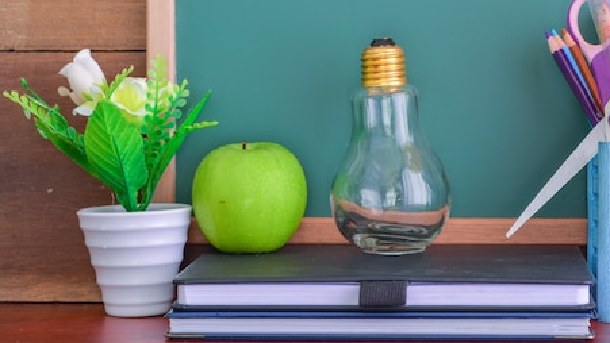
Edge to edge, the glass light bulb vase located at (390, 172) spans 61 millimetres.
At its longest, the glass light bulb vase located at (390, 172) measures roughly 117 millimetres.
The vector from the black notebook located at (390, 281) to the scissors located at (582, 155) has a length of 151 millimetres.
